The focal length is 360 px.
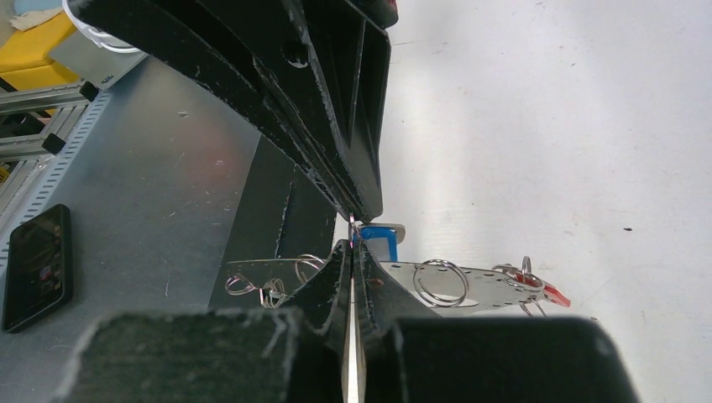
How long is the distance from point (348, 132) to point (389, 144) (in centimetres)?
30.1

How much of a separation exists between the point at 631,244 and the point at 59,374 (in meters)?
0.580

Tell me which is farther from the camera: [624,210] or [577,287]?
[624,210]

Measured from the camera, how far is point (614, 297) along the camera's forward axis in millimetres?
295

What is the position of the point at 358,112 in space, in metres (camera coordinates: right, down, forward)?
(0.001, -0.039, 0.153)

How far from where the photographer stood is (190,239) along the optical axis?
434mm

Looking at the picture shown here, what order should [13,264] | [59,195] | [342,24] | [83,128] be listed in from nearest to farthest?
[342,24] → [13,264] → [59,195] → [83,128]

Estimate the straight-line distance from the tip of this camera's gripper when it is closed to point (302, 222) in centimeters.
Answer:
26.6

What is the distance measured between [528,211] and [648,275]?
10.6 cm

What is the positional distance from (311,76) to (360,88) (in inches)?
1.86

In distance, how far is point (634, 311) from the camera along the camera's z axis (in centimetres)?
28.7

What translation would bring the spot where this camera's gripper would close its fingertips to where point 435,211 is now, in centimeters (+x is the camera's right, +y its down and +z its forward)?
(8.2, -1.0, 22.5)

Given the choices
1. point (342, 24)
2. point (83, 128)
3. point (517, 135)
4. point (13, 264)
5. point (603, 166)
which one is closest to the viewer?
point (342, 24)

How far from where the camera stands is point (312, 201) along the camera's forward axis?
42.1 centimetres

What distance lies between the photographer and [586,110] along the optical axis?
396 millimetres

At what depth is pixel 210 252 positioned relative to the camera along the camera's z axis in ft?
1.369

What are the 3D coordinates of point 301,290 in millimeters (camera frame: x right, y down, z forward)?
(-14, 22, 91)

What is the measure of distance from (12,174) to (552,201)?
0.799 m

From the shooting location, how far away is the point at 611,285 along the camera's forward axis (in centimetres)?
30.1

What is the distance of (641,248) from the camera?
0.310 m

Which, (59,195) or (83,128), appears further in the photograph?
(83,128)

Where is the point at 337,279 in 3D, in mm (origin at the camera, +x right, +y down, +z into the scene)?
(-5, 20, 99)

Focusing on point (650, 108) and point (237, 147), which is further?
point (237, 147)

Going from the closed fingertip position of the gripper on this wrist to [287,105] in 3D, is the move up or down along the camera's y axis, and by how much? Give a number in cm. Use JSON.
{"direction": "up", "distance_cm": 5.1}

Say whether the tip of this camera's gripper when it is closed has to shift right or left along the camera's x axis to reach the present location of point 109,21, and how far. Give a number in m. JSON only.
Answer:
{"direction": "left", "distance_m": 0.064}

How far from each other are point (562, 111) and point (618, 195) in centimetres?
11.6

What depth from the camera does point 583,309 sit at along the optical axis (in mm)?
296
